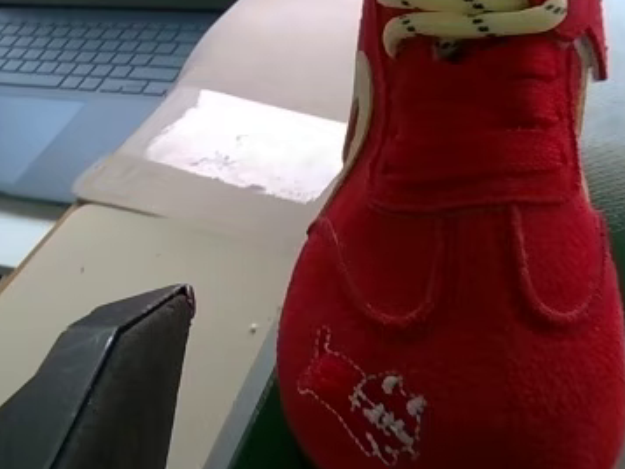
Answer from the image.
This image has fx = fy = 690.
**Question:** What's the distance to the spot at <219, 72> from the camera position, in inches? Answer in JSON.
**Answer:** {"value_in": 15.3}

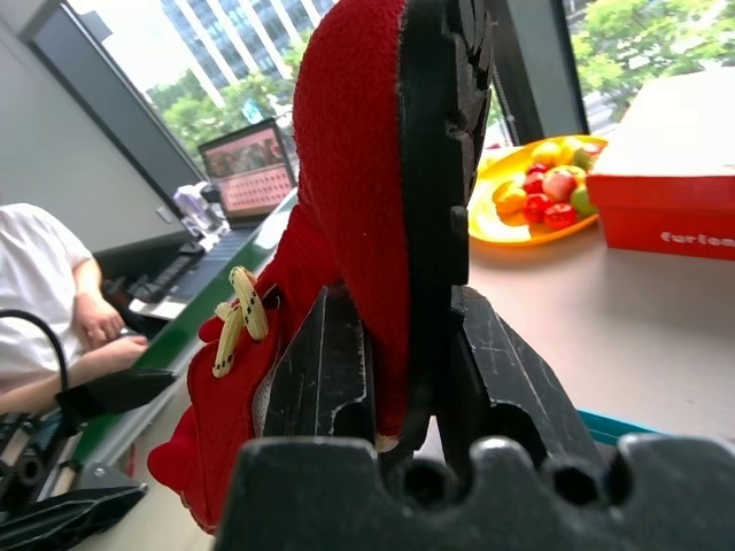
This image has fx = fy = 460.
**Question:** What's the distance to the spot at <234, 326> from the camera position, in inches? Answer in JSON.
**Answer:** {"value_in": 5.0}

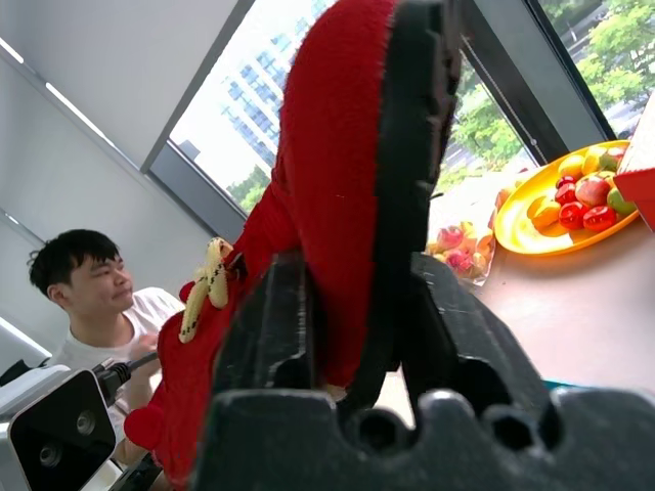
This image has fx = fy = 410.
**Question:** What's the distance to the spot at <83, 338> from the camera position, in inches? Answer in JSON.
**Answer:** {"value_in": 36.0}

